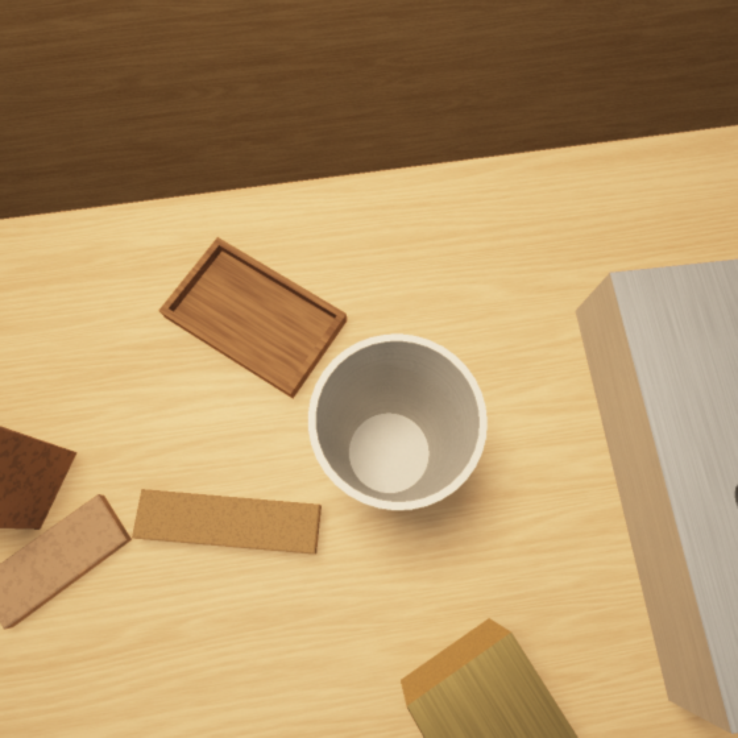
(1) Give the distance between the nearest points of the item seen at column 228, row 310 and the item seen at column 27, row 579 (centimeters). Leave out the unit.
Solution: 10.3
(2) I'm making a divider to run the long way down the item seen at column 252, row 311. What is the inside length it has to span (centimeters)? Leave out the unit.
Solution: 8.8
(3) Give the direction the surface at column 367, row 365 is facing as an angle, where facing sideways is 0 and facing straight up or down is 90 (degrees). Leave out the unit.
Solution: 7
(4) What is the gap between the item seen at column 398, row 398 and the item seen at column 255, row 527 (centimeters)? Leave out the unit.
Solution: 2.1
